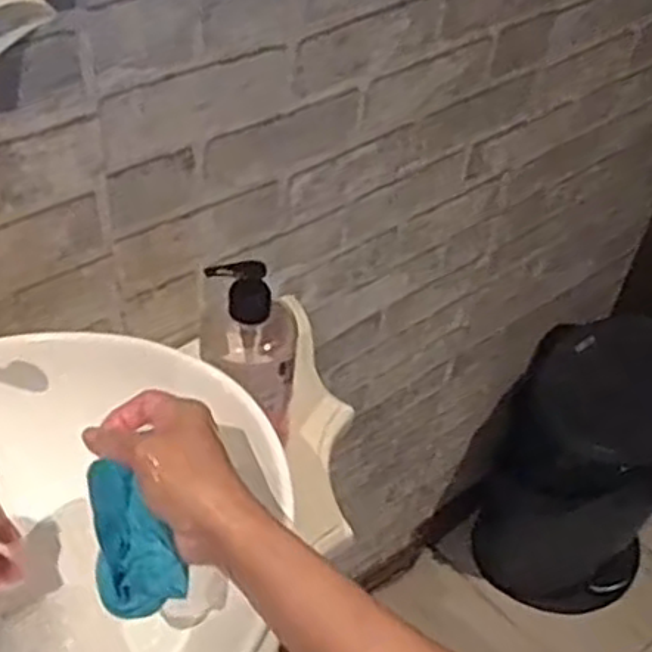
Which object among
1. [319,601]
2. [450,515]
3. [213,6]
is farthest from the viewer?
[450,515]

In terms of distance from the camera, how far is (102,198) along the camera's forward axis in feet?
2.183

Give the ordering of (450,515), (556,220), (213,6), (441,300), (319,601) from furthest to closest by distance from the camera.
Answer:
1. (450,515)
2. (556,220)
3. (441,300)
4. (213,6)
5. (319,601)

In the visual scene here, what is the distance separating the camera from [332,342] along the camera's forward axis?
981 mm

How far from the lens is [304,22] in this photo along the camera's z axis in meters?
0.702

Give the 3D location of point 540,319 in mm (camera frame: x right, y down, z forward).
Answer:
(323, -6, 1370)

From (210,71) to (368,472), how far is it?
715mm

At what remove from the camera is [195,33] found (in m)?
0.641

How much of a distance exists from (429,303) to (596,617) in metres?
0.740

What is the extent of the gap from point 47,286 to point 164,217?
0.344ft

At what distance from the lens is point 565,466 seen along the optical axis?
1286 millimetres

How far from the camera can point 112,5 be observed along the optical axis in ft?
1.929

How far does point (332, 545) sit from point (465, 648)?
35.48 inches

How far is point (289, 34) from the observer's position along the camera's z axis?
697 mm

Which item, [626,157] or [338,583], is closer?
[338,583]

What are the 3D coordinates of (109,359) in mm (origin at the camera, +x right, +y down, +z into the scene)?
(-149, 24, 623)

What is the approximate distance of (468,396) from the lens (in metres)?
1.338

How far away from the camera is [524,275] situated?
49.93 inches

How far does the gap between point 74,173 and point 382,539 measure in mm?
950

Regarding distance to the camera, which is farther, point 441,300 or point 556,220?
point 556,220

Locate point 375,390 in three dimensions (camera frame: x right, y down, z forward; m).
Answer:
(0.061, 0.081, 1.109)

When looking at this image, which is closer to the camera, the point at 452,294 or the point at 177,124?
the point at 177,124

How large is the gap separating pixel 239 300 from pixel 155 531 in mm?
202
